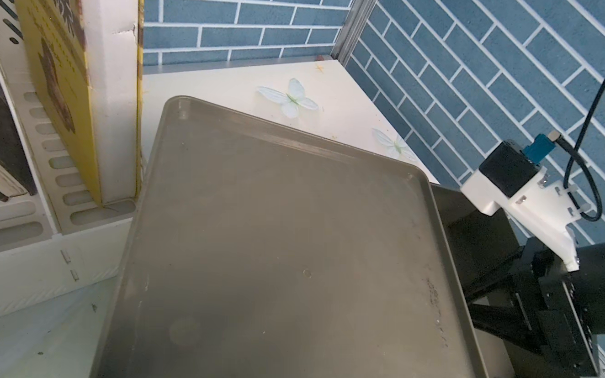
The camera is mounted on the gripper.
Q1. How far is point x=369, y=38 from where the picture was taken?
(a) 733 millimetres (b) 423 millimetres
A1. a

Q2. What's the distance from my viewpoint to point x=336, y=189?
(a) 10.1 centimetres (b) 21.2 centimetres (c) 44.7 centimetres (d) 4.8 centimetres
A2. b

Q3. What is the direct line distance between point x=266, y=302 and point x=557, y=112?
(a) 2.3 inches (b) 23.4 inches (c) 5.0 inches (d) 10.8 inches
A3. b

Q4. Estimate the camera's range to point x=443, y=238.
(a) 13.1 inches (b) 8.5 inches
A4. b

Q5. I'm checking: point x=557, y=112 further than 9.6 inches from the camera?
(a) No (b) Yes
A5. b

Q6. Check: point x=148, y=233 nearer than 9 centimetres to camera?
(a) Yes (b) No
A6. b

